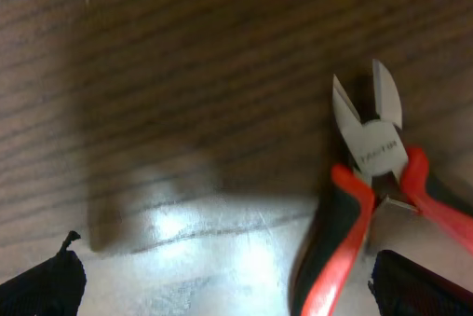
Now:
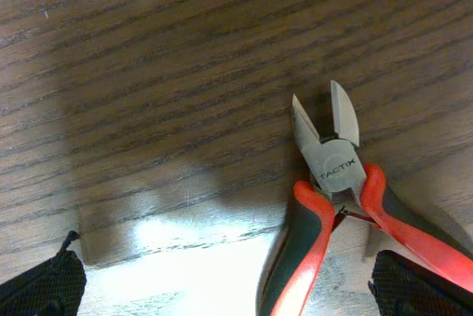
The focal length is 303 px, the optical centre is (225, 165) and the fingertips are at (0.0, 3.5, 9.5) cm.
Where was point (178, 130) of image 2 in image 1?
[210, 116]
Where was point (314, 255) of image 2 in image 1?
[350, 244]
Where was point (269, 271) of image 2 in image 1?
[303, 259]
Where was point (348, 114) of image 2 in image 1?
[391, 94]
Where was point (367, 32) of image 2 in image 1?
[412, 10]
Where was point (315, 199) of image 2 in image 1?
[353, 184]
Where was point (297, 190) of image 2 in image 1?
[335, 174]
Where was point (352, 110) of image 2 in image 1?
[395, 91]
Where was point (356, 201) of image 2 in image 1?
[397, 185]
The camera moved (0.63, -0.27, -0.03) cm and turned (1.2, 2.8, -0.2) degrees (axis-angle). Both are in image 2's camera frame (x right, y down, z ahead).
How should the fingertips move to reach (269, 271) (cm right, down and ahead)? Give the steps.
Same point in image 1: (303, 259)
Lens distortion: small
Corrected for the turn = (303, 259) rotated by (-1.2, -2.8, 0.2) degrees = (288, 265)
Parallax in x = 288 - 269 = 19 px
Pixels from centre = 288 - 225 = 63 px
Depth = (focal length * move right - pixels from centre * move ahead) / parallax = (303 * 0.63 - 63 * (-0.03)) / 19 = (190.89 - (-1.89)) / 19 = 192.78 / 19 = 10.1 cm
Right of the camera = (x - centre x) * depth / focal length = (269 - 225) * 10.1 / 303 = 1.5 cm
Down from the camera = (y - centre y) * depth / focal length = (271 - 165) * 10.1 / 303 = 3.5 cm
From the fingertips = (right, down, depth) - fingertips = (1.5, 3.5, 10.1) - (0.0, 3.5, 9.5) = (1.5, 0.0, 0.6) cm
Between the fingers? maybe
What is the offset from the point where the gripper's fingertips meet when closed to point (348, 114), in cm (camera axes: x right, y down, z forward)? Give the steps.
Same point in image 1: (391, 94)
Lens distortion: small
Corrected for the turn = (391, 94) rotated by (-1.2, -2.8, 0.2) degrees = (372, 103)
Parallax in x = 372 - 348 = 24 px
Pixels from centre = 372 - 225 = 147 px
Depth = (focal length * move right - pixels from centre * move ahead) / parallax = (303 * 0.63 - 147 * (-0.03)) / 24 = (190.89 - (-4.41)) / 24 = 195.3 / 24 = 8.1 cm
Right of the camera = (x - centre x) * depth / focal length = (348 - 225) * 8.1 / 303 = 3.3 cm
Down from the camera = (y - centre y) * depth / focal length = (114 - 165) * 8.1 / 303 = -1.4 cm
From the fingertips = (right, down, depth) - fingertips = (3.3, -1.4, 8.1) - (0.0, 3.5, 9.5) = (3.3, -4.9, -1.4) cm
Between the fingers? no
